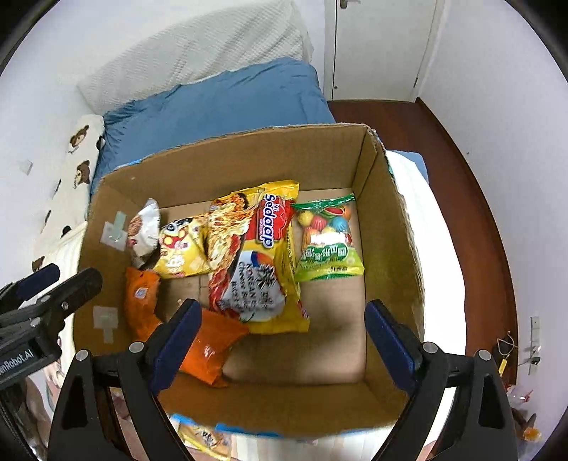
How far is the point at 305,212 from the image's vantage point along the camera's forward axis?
10.35 inches

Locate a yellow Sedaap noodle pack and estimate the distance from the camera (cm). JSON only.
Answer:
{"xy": [270, 255], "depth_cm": 23.3}

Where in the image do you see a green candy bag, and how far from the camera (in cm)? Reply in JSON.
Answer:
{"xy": [328, 241], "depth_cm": 24.4}

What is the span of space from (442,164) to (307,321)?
4.848ft

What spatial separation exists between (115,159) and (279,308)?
1.036 m

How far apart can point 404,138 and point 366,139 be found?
136.3 cm

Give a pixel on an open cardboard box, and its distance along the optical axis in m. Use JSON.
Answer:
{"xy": [249, 156], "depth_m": 0.232}

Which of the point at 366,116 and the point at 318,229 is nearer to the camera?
the point at 318,229

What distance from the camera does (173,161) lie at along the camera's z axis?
0.224m

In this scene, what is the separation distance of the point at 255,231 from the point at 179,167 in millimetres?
125

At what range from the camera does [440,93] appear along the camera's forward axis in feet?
3.381

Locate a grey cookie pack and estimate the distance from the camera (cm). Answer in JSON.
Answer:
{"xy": [144, 231], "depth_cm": 25.5}

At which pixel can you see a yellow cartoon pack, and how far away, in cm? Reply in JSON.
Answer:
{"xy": [179, 252], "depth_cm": 25.2}

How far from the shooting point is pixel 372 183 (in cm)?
21.4

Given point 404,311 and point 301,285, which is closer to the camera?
point 404,311

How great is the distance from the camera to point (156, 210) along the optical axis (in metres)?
0.271

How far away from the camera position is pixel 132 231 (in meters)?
0.252

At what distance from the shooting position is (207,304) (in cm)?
26.5

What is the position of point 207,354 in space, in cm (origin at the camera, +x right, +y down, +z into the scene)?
(-8.7, 12.6, 20.5)

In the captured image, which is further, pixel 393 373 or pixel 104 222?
pixel 104 222

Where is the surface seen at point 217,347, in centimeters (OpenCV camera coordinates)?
(-7.5, 11.8, 20.9)

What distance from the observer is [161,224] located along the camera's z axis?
30.7 cm
